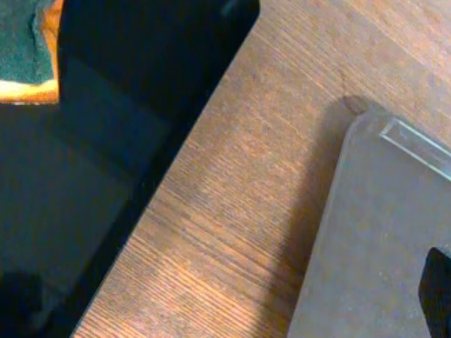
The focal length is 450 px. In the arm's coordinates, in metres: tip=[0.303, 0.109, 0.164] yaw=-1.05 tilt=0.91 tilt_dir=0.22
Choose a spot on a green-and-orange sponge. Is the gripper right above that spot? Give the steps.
Green-and-orange sponge: pixel (14, 39)
Spot straight below the gripper: (95, 292)
Gap right in the picture ≈ -0.059 m
Gap up in the picture ≈ 0.132 m
Picture right, in the arm's axes = (cos(yaw), sin(yaw)) = (cos(-1.05), sin(-1.05)) = (0.498, -0.867)
Picture up, in the arm's axes = (-sin(yaw), cos(yaw)) = (0.867, 0.498)
Move = gap right * picture right + gap up * picture up = -0.059 * (0.498, -0.867) + 0.132 * (0.867, 0.498) = (0.085, 0.117) m
Target = tip + move = (0.303, 0.109) + (0.085, 0.117) = (0.388, 0.226) m
Length of the move = sqrt(0.085^2 + 0.117^2) = 0.145 m
Lined up (within 0.02 m)? 0.145 >= 0.02, so no
